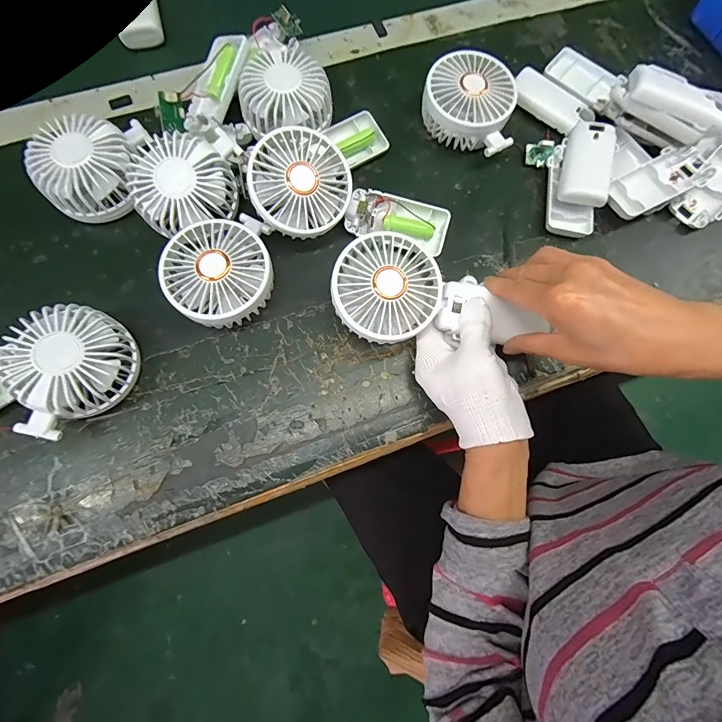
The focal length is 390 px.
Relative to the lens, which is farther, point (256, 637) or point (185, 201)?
point (256, 637)

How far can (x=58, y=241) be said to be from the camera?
35.5 cm

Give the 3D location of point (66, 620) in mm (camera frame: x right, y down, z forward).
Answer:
(-750, 660, 982)

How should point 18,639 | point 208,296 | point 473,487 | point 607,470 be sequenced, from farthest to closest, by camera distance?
1. point 18,639
2. point 607,470
3. point 208,296
4. point 473,487

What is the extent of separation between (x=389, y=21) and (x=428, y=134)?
0.155m

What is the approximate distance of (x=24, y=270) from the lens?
34.9cm

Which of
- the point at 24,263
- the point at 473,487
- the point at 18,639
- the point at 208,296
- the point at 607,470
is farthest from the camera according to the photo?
the point at 18,639

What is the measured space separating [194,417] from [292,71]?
0.328 meters

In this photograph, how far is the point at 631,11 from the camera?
47.3 centimetres

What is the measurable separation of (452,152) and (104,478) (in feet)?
1.461

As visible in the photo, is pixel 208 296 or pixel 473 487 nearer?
pixel 473 487

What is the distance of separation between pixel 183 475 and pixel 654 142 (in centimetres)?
54.9

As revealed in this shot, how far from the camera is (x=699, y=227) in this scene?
1.274 feet

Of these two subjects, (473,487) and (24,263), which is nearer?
(473,487)

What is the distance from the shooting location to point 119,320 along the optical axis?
33.7 centimetres

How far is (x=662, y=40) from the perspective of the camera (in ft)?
1.530

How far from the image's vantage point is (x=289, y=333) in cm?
34.8

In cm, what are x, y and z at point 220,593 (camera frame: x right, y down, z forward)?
(-35.9, 59.2, 98.3)

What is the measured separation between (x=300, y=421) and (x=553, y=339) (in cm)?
20.8

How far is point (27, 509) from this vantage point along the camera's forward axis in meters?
0.306

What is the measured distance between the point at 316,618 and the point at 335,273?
3.188 ft

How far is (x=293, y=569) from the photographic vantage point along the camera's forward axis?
976mm

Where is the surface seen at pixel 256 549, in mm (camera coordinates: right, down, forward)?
(-267, 483, 988)
